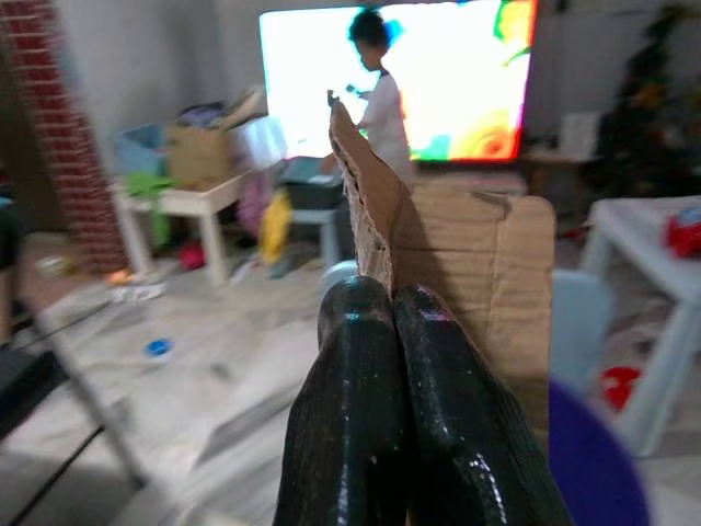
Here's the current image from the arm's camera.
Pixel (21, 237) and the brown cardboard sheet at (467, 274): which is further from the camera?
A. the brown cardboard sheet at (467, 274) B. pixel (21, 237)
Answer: B
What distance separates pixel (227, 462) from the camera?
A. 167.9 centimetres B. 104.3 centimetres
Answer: B
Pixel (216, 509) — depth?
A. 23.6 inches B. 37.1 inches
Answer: B
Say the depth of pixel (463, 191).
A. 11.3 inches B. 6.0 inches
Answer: B
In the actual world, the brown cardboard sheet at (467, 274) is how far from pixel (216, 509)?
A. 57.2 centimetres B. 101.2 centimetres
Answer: B
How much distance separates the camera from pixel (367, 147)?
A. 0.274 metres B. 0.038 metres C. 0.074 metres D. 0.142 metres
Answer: D
